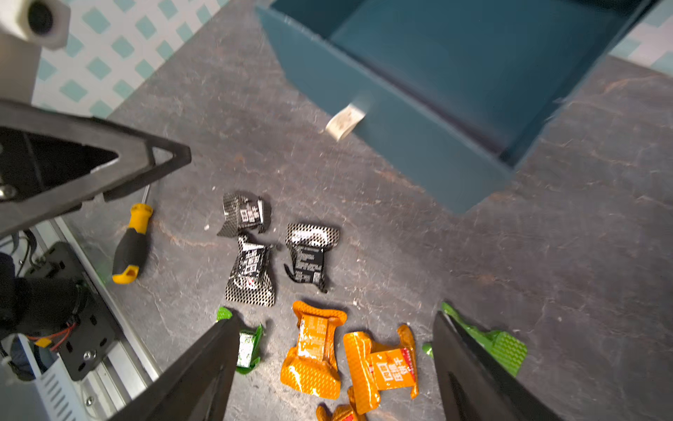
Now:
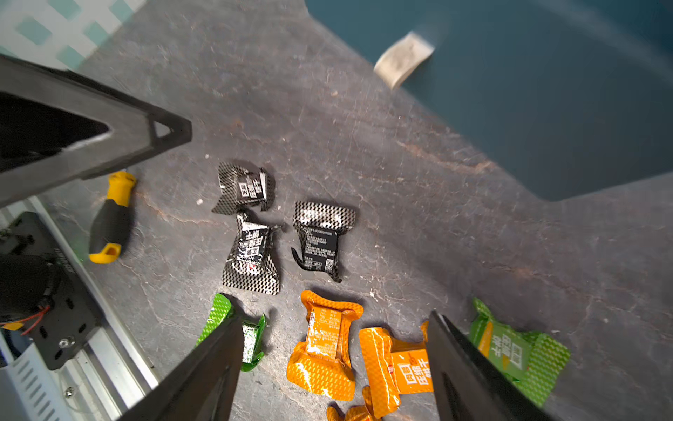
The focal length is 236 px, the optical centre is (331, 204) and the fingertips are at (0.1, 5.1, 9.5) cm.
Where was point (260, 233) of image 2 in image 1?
[258, 252]
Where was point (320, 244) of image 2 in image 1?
[309, 260]
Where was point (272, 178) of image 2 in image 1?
[269, 204]
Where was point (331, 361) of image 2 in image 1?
[319, 364]
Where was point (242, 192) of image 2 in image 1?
[243, 217]
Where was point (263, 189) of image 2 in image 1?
[260, 214]
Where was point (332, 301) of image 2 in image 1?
[319, 310]
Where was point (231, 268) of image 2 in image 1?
[232, 284]
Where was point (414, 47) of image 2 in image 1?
[351, 114]
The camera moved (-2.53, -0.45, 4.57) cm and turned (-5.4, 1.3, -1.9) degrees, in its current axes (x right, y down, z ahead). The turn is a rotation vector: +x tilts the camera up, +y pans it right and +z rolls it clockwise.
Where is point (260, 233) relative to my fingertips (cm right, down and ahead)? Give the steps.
In image 1: (258, 252)
Lens distortion: small
Corrected for the turn = (258, 252) rotated by (5.4, -1.3, 1.9) degrees = (252, 227)
Parallax in x = 252 − 260 = -8 px, too small to triangulate
Estimated depth ≈ 26.7 cm
Right of the camera ≈ -8.0 cm
Down from the camera ≈ 3.1 cm
From the fingertips = (right, down, depth) − fingertips = (-8.0, 3.1, 26.7) − (0.1, 5.1, 9.5) = (-8.1, -2.0, 17.2) cm
Between the fingers? no
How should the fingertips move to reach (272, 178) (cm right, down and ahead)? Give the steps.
In image 1: (269, 204)
Lens distortion: small
Corrected for the turn = (269, 204) rotated by (5.4, -1.3, 1.9) degrees = (263, 179)
Parallax in x = 263 − 272 = -9 px, too small to triangulate
Estimated depth ≈ 30.4 cm
Right of the camera ≈ -7.5 cm
Down from the camera ≈ -3.1 cm
From the fingertips = (right, down, depth) − fingertips = (-7.5, -3.1, 30.4) − (0.1, 5.1, 9.5) = (-7.6, -8.2, 20.9) cm
Between the fingers? no
